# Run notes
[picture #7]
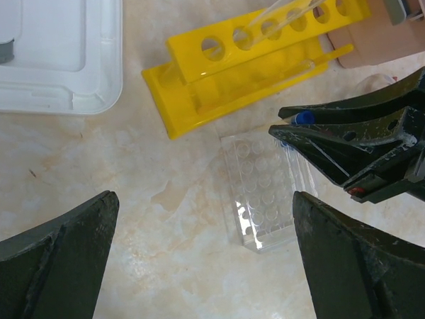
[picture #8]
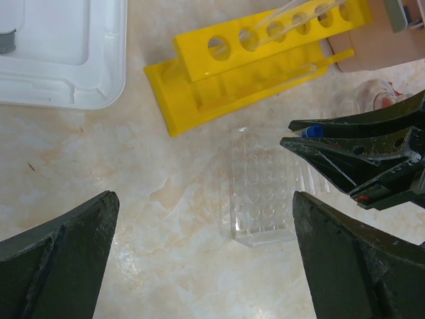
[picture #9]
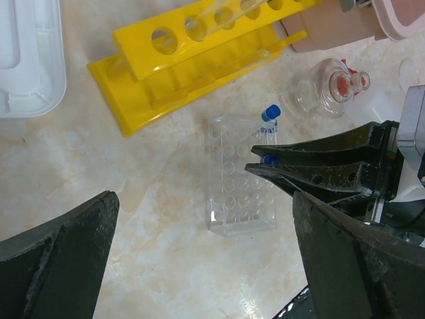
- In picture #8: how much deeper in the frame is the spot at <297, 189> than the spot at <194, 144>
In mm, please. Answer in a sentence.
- Subtracting the depth of the spot at <194, 144> from that of the spot at <297, 189> gives 60 millimeters.
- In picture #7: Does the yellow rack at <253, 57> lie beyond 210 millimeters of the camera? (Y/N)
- Y
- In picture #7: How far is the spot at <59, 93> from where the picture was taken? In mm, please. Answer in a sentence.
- The picture puts the spot at <59, 93> at a depth of 281 millimeters.
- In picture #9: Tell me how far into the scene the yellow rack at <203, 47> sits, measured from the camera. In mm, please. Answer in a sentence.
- Relative to the camera, the yellow rack at <203, 47> sits at a depth of 254 millimeters.
